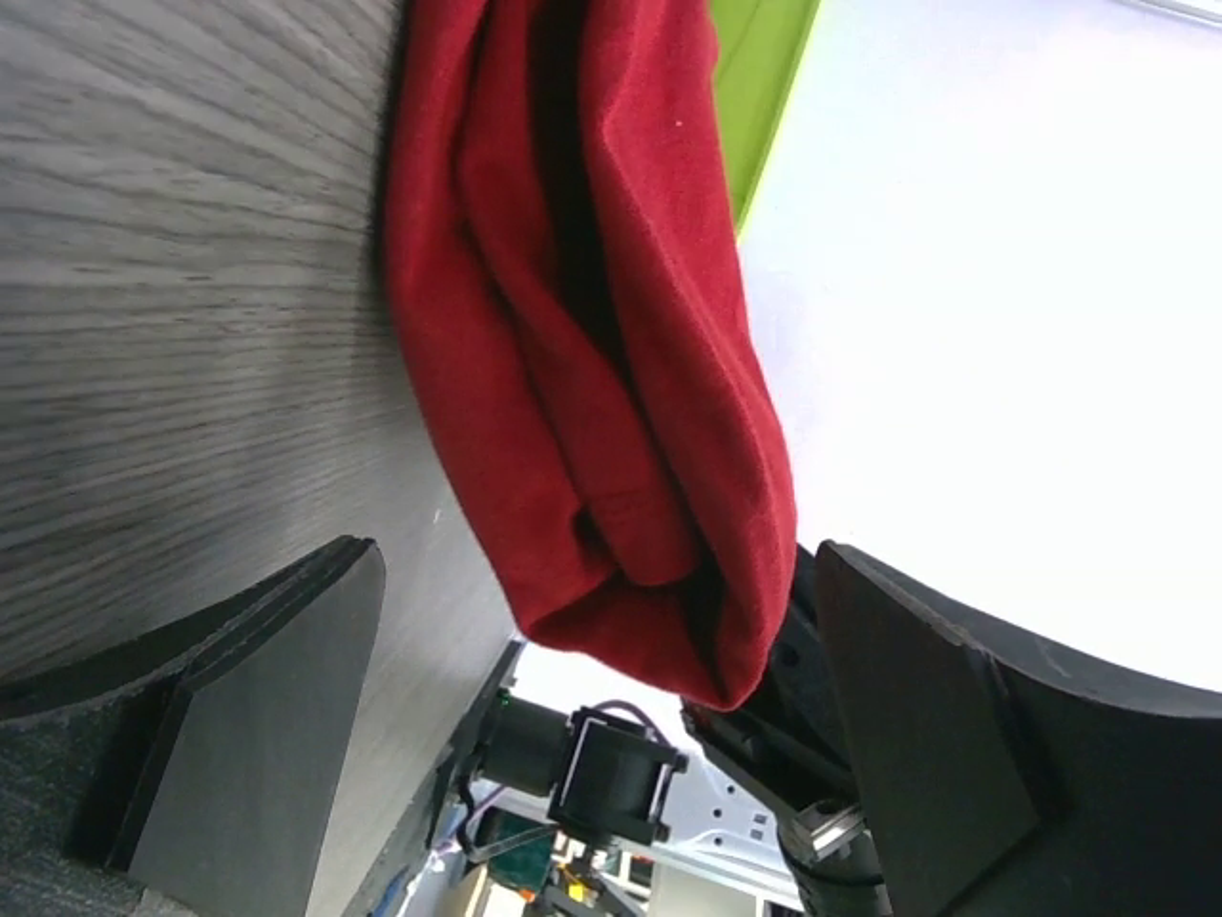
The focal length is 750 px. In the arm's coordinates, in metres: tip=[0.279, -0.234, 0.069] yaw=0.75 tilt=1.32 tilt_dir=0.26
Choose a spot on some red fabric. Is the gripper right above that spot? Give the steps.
Red fabric: at (566, 285)
Going straight down, the gripper lands at: (307, 469)
Error right in the picture: about 0.050 m
Error up in the picture: about 0.008 m
Picture right, in the arm's axes = (cos(yaw), sin(yaw)) = (cos(0.75), sin(0.75)) = (0.732, 0.682)
Picture up, in the arm's axes = (-sin(yaw), cos(yaw)) = (-0.682, 0.732)
Move = error right * picture right + error up * picture up = 0.050 * (0.732, 0.682) + 0.008 * (-0.682, 0.732) = (0.031, 0.040) m
Target = tip + move = (0.279, -0.234) + (0.031, 0.040) = (0.310, -0.194) m
Distance to move = sqrt(0.031^2 + 0.040^2) = 0.051 m
Lined up (within 0.02 m)? 0.051 >= 0.02, so no
